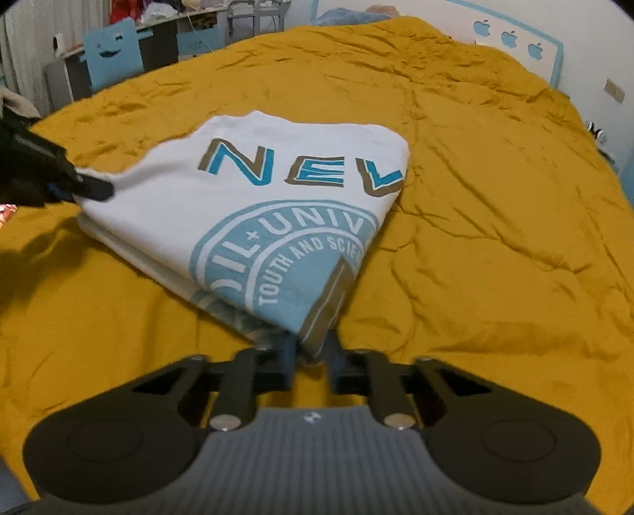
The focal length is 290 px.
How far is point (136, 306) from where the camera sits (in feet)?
0.65

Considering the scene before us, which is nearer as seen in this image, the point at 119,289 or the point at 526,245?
the point at 119,289

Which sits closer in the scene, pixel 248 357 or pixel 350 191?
pixel 248 357

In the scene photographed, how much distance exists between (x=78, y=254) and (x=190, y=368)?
23.9 cm

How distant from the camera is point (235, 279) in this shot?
154mm

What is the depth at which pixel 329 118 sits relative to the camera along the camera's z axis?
0.46 metres

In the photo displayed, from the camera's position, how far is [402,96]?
1.944ft

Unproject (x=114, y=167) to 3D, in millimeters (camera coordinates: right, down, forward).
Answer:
(-281, -142, 334)

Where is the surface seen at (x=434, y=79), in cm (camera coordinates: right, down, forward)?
(41.5, -65.4, 81.8)

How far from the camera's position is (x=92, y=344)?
0.554 feet

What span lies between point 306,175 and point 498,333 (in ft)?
0.64

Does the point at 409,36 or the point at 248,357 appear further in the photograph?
the point at 409,36

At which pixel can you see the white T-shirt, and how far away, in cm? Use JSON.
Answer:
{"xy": [253, 206], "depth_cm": 19.7}

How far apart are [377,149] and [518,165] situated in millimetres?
298

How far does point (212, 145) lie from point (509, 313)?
309 millimetres

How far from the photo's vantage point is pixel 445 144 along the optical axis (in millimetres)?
420

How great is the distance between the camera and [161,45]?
1606 mm

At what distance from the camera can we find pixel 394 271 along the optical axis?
237 mm
